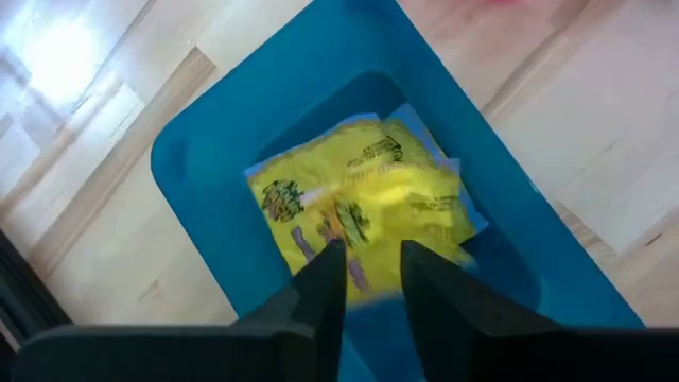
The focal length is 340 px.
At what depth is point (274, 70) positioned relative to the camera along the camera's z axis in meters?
0.156

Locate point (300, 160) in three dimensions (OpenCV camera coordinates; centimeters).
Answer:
(-2.3, -1.8, 18.8)

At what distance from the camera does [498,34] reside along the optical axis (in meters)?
0.186

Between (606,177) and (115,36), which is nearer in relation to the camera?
(606,177)

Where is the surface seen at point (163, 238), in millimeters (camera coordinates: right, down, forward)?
(-119, 29, 228)

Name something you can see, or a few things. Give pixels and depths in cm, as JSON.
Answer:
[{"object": "yellow candy packet", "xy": [361, 196], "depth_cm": 17.0}, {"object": "blue bin", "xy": [212, 159], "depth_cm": 17.9}]

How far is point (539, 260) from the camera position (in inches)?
7.04

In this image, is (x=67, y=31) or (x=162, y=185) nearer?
(x=162, y=185)

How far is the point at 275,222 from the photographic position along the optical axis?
0.620ft

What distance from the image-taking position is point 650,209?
0.171 metres

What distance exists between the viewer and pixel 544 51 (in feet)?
0.593

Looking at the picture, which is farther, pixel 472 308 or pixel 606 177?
pixel 606 177

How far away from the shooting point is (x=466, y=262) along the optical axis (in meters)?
0.184

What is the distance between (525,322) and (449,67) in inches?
6.46

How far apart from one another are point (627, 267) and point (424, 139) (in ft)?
0.398

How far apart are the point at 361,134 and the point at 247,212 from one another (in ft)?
0.254

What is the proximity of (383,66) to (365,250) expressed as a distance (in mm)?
100

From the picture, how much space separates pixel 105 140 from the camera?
0.778 feet
